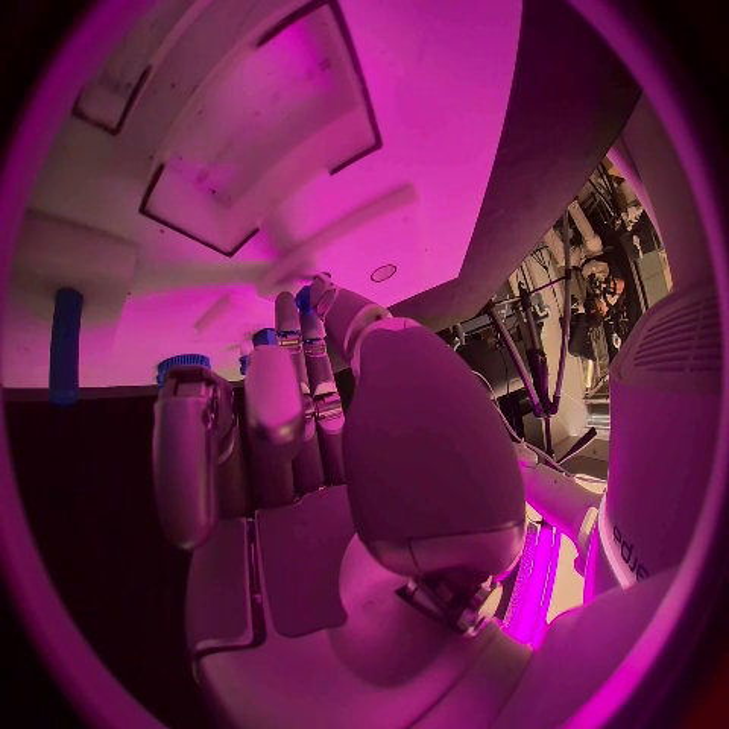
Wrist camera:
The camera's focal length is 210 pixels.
closer to viewer the surface at (296, 249) vs the surface at (415, 151):
the surface at (415, 151)
camera range to the surface at (293, 224):
9.1 cm
the surface at (520, 260) depth from viewpoint:
23.5 cm
